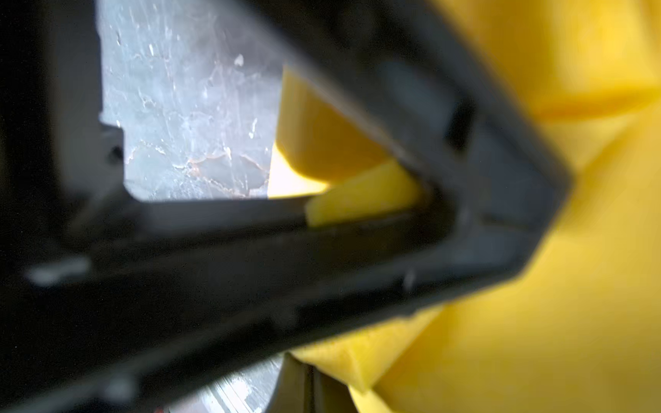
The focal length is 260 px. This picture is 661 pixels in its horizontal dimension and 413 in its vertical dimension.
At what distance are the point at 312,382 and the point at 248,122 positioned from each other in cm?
7.7

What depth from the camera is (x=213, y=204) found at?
0.130 ft

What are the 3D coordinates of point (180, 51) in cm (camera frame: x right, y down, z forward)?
(-6.3, -6.1, 10.0)

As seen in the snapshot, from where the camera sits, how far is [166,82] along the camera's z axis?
0.116 m

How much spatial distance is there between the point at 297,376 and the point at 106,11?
0.654ft

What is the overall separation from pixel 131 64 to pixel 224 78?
0.094 meters

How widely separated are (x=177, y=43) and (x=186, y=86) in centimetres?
1.6

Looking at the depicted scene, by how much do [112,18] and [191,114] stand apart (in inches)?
3.47

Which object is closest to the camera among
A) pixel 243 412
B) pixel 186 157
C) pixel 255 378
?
pixel 186 157

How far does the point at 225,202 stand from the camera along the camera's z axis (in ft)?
0.129

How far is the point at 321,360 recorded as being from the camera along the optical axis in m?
0.072

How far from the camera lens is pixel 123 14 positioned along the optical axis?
121 millimetres

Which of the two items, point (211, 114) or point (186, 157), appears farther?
point (186, 157)

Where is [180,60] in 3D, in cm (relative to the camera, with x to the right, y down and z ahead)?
(-6.4, -5.8, 10.2)

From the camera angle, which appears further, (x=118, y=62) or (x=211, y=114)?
(x=118, y=62)

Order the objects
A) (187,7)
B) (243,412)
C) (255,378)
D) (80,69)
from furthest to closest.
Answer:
(243,412)
(255,378)
(187,7)
(80,69)

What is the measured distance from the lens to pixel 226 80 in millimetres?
88

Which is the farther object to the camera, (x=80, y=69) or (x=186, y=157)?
(x=186, y=157)

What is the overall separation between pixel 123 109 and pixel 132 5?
7.9 cm

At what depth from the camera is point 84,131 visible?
3.3 centimetres

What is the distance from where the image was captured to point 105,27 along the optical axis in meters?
0.141

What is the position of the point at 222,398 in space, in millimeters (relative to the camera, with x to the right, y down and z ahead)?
(-98, 161, 238)

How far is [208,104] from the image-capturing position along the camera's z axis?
9.9 cm
